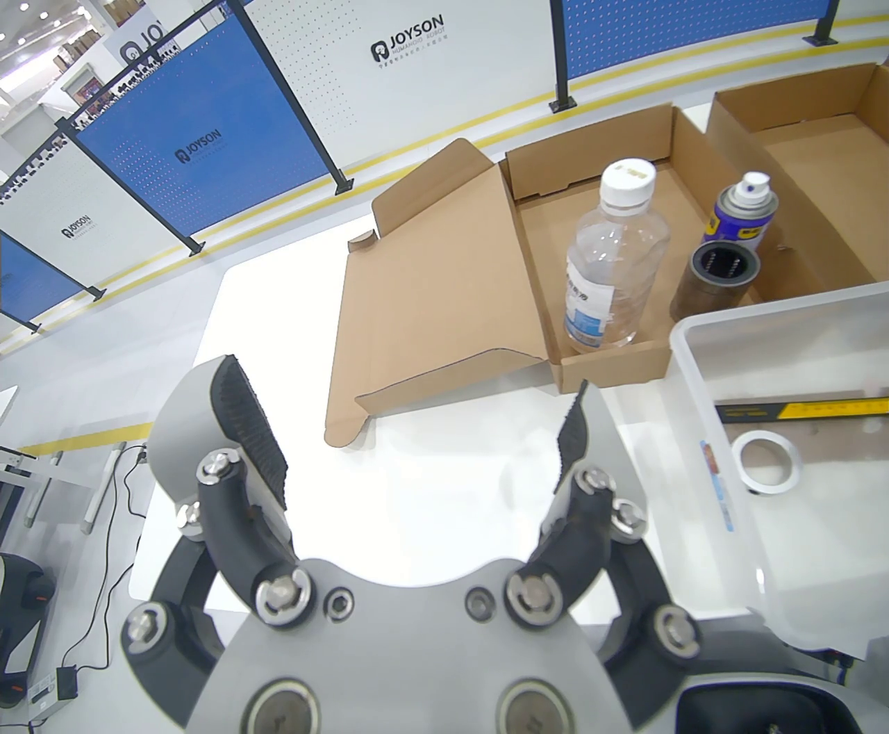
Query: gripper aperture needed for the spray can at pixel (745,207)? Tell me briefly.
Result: Around 4.3 centimetres, I'd say.
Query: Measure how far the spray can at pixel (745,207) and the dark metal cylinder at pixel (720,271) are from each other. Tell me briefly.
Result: Around 5.3 centimetres, point to point.
